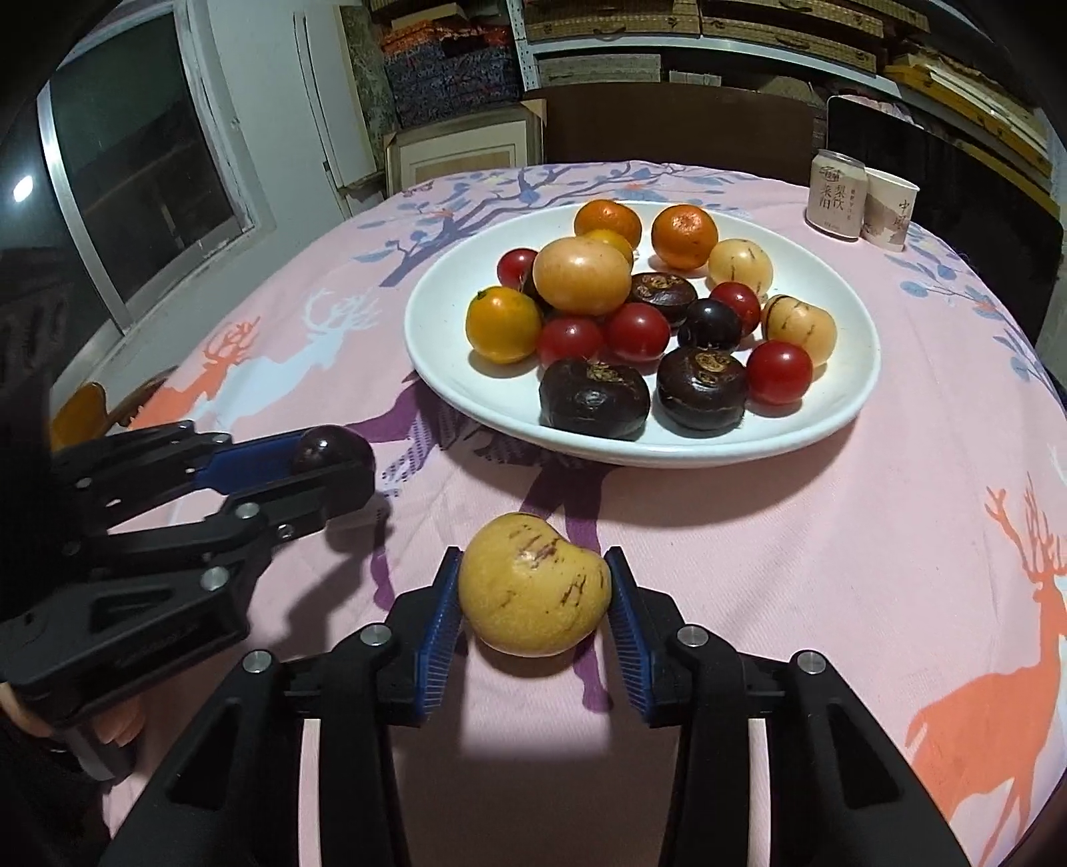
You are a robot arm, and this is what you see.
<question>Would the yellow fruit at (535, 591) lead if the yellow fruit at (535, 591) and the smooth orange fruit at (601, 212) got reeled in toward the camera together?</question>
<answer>Yes</answer>
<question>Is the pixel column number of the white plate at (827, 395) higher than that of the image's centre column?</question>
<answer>Yes</answer>
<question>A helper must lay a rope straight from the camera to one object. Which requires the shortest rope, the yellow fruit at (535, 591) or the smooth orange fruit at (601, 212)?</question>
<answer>The yellow fruit</answer>
